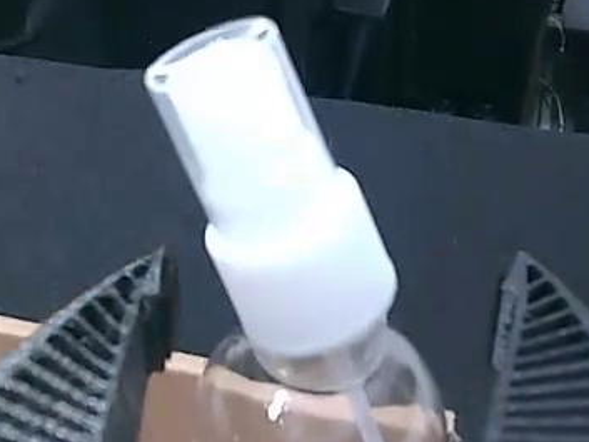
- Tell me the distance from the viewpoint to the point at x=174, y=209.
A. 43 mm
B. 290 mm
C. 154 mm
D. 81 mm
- B.
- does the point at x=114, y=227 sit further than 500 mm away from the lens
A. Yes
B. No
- B.
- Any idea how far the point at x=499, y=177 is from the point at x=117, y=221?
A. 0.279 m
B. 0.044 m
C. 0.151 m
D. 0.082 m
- C.
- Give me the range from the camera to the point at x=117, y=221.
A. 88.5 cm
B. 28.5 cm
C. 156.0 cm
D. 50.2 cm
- B.
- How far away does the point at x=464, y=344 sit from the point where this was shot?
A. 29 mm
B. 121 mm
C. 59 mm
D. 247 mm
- D.
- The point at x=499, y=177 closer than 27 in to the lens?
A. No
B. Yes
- B.
